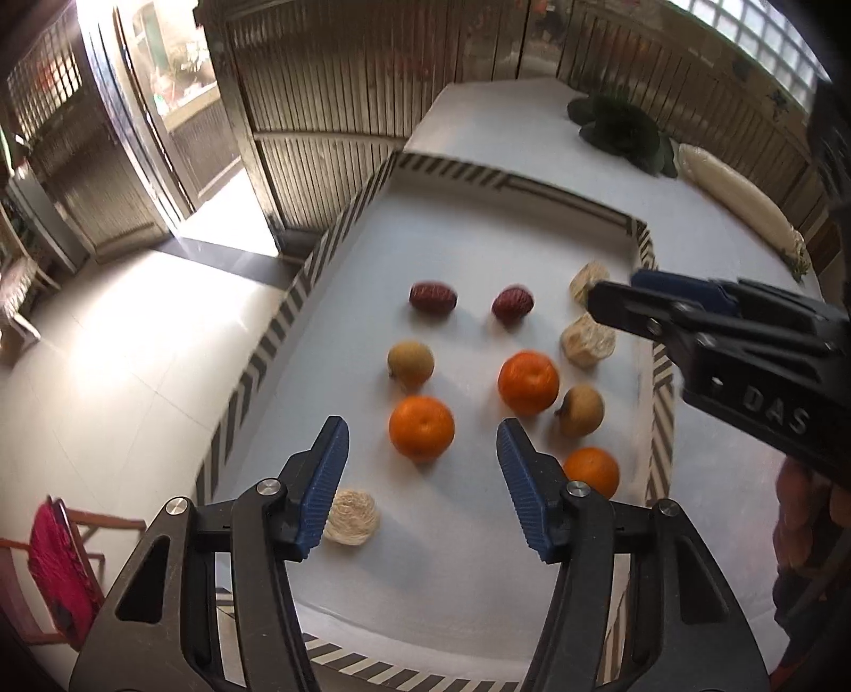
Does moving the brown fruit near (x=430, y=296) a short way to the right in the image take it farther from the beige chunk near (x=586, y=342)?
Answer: no
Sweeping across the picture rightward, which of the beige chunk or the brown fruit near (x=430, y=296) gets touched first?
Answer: the brown fruit
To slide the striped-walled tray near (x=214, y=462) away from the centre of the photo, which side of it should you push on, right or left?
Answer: right
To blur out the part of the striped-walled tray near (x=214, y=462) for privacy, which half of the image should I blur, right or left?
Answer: left
